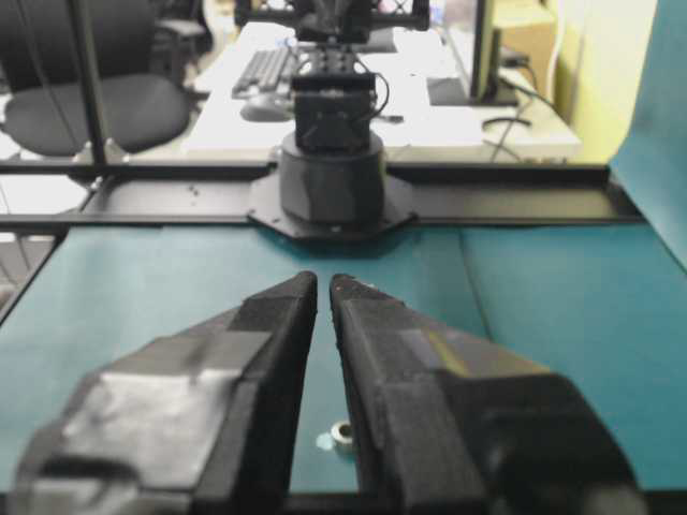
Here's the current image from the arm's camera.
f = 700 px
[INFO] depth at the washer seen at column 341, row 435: 0.513 m
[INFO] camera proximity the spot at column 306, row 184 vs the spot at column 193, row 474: The spot at column 193, row 474
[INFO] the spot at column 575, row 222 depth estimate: 0.805 m
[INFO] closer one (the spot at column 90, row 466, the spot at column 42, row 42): The spot at column 90, row 466
